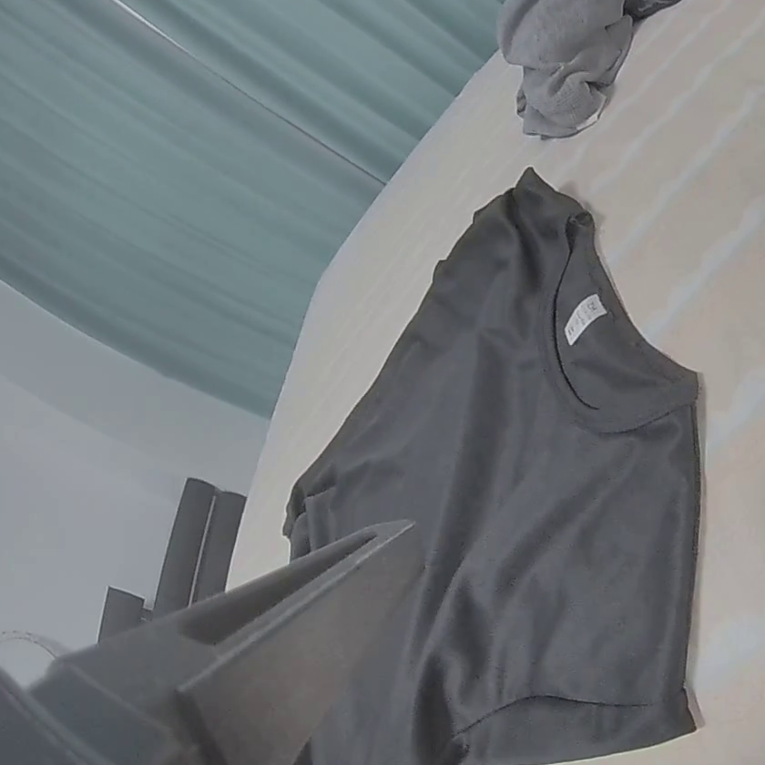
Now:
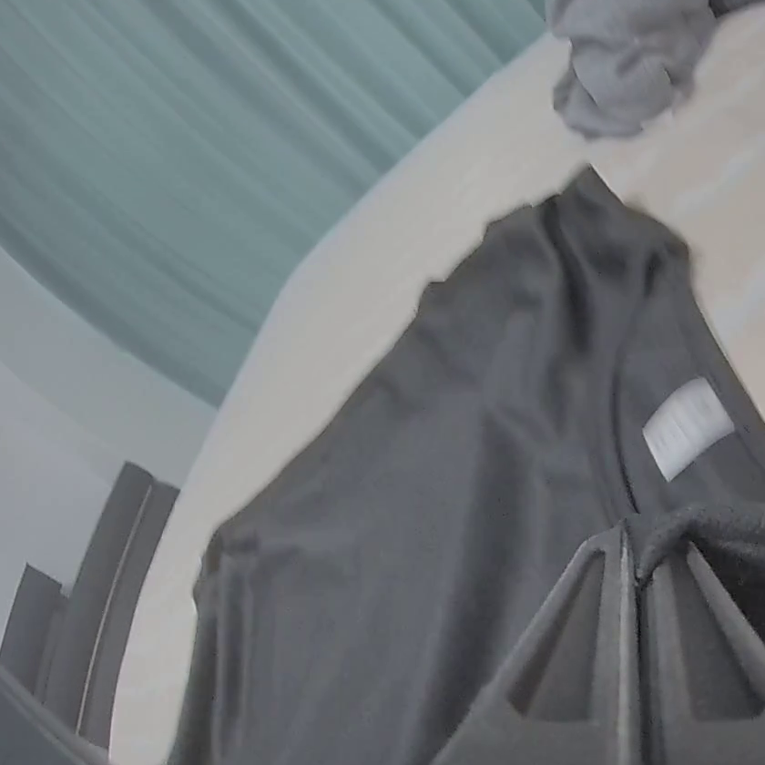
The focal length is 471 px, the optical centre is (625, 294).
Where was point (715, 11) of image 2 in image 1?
[633, 17]
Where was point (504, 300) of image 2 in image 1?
[488, 266]
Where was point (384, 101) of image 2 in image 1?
[380, 111]
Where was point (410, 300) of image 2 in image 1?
[428, 277]
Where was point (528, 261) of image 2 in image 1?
[499, 238]
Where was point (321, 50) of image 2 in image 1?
[315, 74]
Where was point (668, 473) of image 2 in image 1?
[573, 343]
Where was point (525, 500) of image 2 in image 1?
[506, 381]
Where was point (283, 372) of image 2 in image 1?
[332, 359]
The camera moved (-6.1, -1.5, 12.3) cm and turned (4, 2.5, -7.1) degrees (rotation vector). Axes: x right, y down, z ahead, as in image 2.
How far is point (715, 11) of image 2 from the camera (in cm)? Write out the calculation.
Same point in image 1: (633, 17)
Lens distortion: too large to triangulate
Estimated depth ≈ 41.4 cm
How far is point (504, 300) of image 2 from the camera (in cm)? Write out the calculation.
Same point in image 1: (488, 266)
Lens distortion: small
With the camera's turn undone = (488, 266) rotated by (-4, -2.5, 7.1) degrees = (468, 281)
Parallax in x = 468 − 504 = -36 px
Pixels from centre = 468 − 625 = -157 px
Depth = (focal length × move right − pixels from centre × move ahead) / parallax = (471 × (-6.1) − (-157) × 12.3) / (-36) = (-2873.1 − (-1931.1)) / (-36) = -942 / (-36) = 26.2 cm
